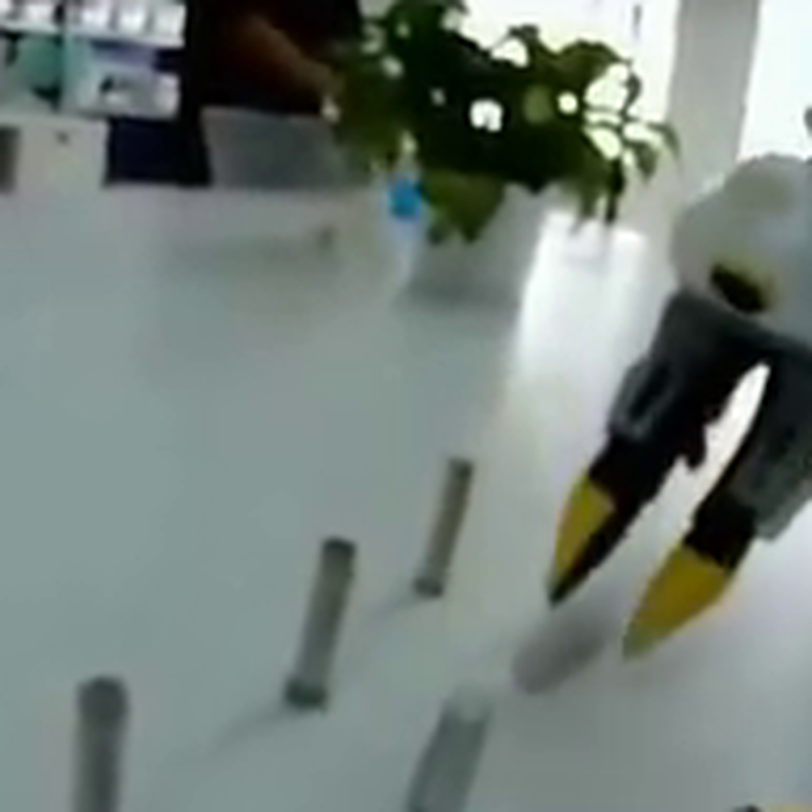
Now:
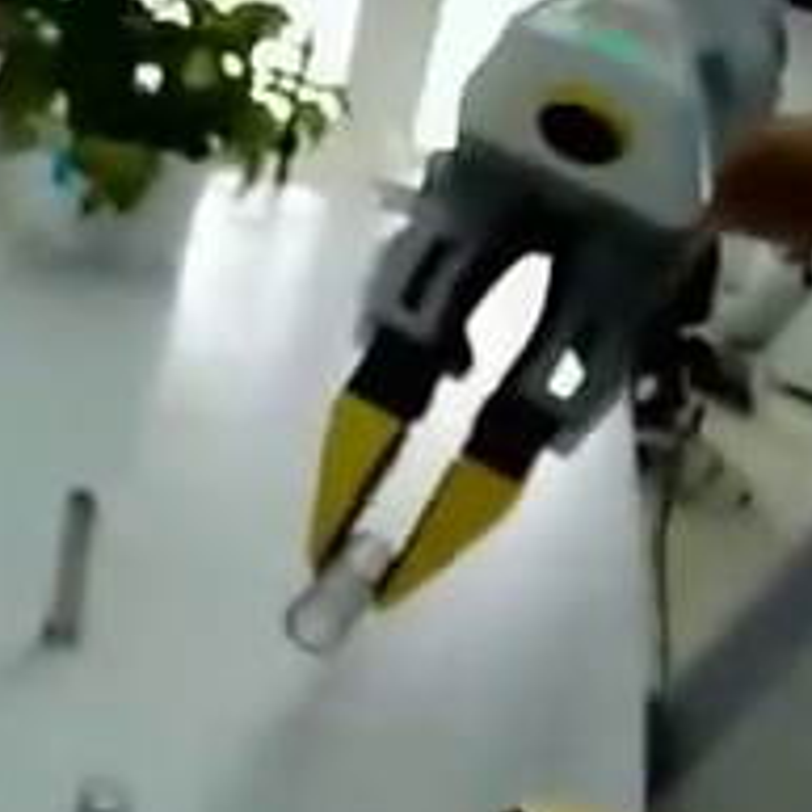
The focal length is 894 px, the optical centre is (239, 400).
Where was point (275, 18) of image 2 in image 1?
[604, 58]
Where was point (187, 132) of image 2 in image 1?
[527, 166]
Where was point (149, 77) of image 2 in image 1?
[488, 114]
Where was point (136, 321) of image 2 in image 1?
[482, 346]
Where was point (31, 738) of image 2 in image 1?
[397, 670]
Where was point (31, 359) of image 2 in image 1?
[388, 370]
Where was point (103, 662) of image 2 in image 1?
[460, 618]
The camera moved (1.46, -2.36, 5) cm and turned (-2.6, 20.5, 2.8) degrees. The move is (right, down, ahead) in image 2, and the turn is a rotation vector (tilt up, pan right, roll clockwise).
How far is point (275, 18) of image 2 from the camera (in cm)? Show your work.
In image 1: (604, 58)
Lens distortion: too large to triangulate
Estimated depth ≈ 84.3 cm
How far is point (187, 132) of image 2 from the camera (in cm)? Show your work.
In image 1: (527, 166)
Lens distortion: too large to triangulate
Estimated depth ≈ 85.1 cm
